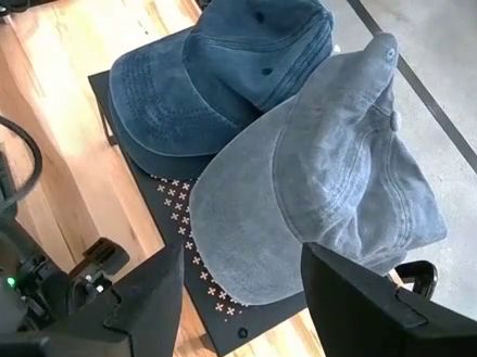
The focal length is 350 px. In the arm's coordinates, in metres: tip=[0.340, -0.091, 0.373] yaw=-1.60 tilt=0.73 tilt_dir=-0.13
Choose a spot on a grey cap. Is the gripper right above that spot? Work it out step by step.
Grey cap: at (327, 195)
Spot straight below the gripper: (202, 307)
Gap right in the picture ~ 0.083 m
Gap up in the picture ~ 0.070 m
Picture right, in the arm's axes = (cos(yaw), sin(yaw)) = (cos(-1.60), sin(-1.60)) = (-0.029, -1.000)
Picture up, in the arm's axes = (-sin(yaw), cos(yaw)) = (1.000, -0.029)
Move = gap right * picture right + gap up * picture up = 0.083 * (-0.029, -1.000) + 0.070 * (1.000, -0.029) = (0.068, -0.085) m
Goal = tip + move = (0.340, -0.091) + (0.068, -0.085) = (0.408, -0.176) m
Length of the move = sqrt(0.068**2 + (-0.085)**2) = 0.109 m
Lined up (within 0.02 m)? 0.109 >= 0.02, so no
